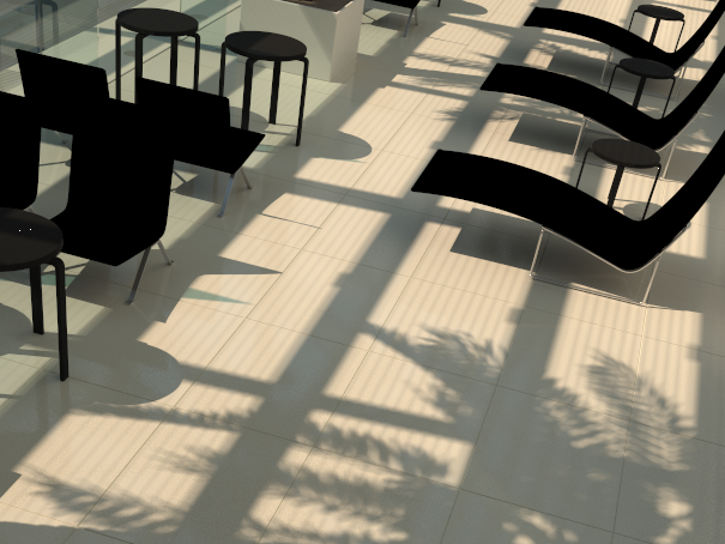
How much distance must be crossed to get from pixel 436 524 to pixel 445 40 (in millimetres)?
8972

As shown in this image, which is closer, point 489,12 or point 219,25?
point 219,25

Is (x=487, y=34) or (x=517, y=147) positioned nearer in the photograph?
(x=517, y=147)

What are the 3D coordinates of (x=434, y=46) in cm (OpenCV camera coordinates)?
(81, -249, 1296)

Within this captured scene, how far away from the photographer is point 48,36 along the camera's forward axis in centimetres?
893

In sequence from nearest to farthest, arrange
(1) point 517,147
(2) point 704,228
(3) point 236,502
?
(3) point 236,502 < (2) point 704,228 < (1) point 517,147

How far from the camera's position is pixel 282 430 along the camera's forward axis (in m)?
5.70

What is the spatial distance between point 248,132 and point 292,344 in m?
2.64

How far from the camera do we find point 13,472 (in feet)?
16.6

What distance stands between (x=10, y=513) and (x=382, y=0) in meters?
9.54

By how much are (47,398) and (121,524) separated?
1.14 meters

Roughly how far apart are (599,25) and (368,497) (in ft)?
29.2

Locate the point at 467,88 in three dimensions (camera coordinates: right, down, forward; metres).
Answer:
(1.09, -1.85, 11.72)

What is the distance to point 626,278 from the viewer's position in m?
8.09

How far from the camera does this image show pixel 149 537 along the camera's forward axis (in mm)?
4763

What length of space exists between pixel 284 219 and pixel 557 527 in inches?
146

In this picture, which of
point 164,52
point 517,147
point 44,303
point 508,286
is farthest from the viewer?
point 164,52

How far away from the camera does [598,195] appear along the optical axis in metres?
9.52

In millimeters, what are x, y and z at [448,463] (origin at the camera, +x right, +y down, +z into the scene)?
(475, 1025, 5654)

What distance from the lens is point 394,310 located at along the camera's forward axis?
713 centimetres

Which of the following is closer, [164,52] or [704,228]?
[704,228]

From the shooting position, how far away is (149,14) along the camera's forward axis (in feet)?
31.4

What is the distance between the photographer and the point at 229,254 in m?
7.52
